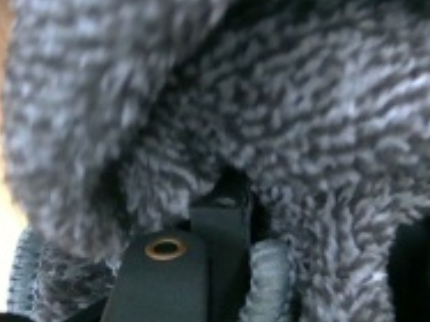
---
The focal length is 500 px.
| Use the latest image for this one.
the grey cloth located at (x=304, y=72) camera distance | 2.7 inches. |
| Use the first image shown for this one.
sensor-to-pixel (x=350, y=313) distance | 2.8 inches. |
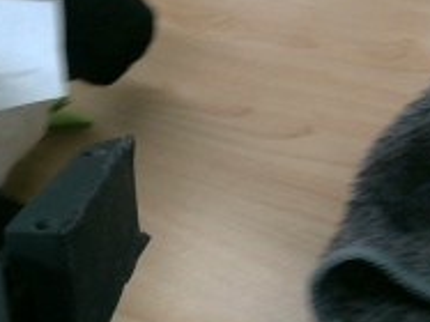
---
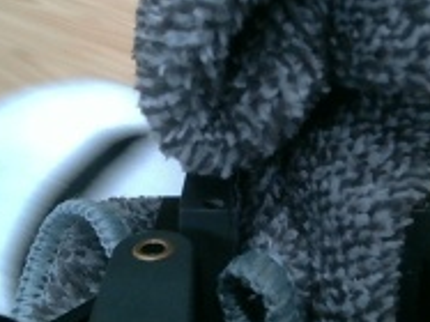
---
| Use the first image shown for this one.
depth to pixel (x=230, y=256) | 3.1 inches. |
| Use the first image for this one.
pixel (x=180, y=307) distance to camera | 2.5 inches. |
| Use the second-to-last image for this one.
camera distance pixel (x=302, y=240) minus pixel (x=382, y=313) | 2.3 inches. |
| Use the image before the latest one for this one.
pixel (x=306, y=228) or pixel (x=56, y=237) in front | Pixel (x=56, y=237). |
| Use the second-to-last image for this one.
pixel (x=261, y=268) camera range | 7.8 inches. |
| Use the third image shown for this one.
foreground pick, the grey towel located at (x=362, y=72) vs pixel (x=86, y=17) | The grey towel located at (x=362, y=72). |
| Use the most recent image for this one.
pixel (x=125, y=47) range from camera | 15.9 inches. |
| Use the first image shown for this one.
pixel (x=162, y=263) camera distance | 2.8 inches. |
